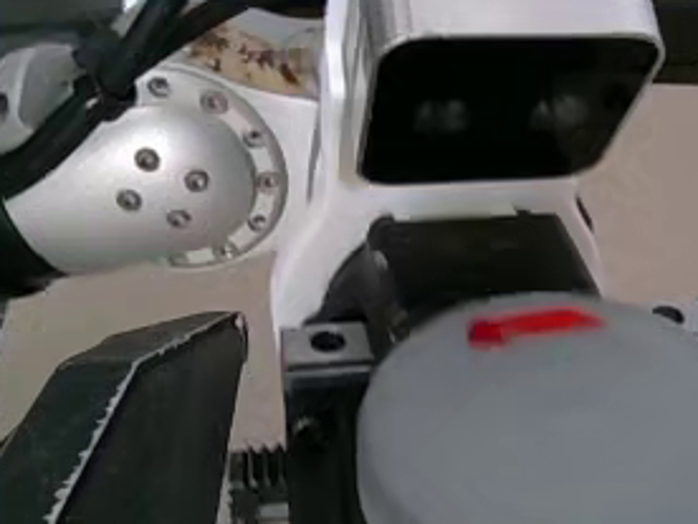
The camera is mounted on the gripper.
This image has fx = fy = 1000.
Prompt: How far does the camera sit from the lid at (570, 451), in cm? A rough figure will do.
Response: 10

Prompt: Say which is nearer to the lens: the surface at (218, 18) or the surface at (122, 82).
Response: surface at (122, 82)

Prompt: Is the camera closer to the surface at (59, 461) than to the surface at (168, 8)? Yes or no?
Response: yes

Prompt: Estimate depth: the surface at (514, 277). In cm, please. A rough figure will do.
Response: 16

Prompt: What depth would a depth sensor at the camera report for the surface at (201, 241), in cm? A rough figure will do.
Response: 25

